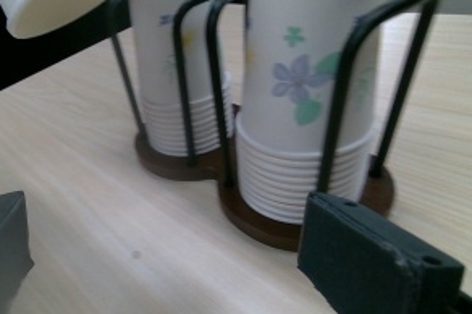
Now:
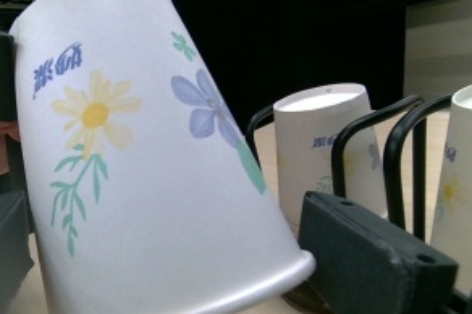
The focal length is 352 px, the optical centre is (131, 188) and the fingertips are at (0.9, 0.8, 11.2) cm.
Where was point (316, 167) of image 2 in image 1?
[163, 46]
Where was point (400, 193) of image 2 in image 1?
[217, 63]
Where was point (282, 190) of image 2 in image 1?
[140, 68]
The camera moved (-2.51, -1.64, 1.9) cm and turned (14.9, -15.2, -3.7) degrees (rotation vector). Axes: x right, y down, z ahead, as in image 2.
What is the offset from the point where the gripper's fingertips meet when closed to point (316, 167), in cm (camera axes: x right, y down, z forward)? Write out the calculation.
In image 1: (163, 46)
Lens distortion: small
With the camera's turn undone = (163, 46) rotated by (-14.9, 15.2, 3.7) degrees = (263, 145)
Shift in x = 263 − 316 = -53 px
Pixels from centre = 263 − 131 = 132 px
Depth = (focal length × move right − pixels from centre × move ahead) / shift = (352 × (-2.51) − 132 × 1.9) / (-53) = (-883.52 − 250.8) / (-53) = -1134.32 / (-53) = 21.4 cm
Right of the camera = (x − centre x) × depth / focal length = (316 − 131) × 21.4 / 352 = 11.2 cm
Down from the camera = (y − centre y) × depth / focal length = (167 − 188) × 21.4 / 352 = -1.3 cm
Offset = (right, down, depth) − fingertips = (11.2, -1.3, 21.4) − (0.9, 0.8, 11.2) = (10.3, -2.1, 10.2) cm
Is that point where the fingertips would close? no
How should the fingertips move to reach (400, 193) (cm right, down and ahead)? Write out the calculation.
In image 1: (217, 63)
Lens distortion: small
With the camera's turn undone = (217, 63) rotated by (-14.9, 15.2, 3.7) degrees = (323, 161)
Shift in x = 323 − 400 = -77 px
Pixels from centre = 323 − 131 = 192 px
Depth = (focal length × move right − pixels from centre × move ahead) / shift = (352 × (-2.51) − 192 × 1.9) / (-77) = (-883.52 − 364.8) / (-77) = -1248.32 / (-77) = 16.2 cm
Right of the camera = (x − centre x) × depth / focal length = (400 − 131) × 16.2 / 352 = 12.4 cm
Down from the camera = (y − centre y) × depth / focal length = (193 − 188) × 16.2 / 352 = 0.2 cm
Offset = (right, down, depth) − fingertips = (12.4, 0.2, 16.2) − (0.9, 0.8, 11.2) = (11.5, -0.6, 5.0) cm
Is that point where the fingertips would close? no
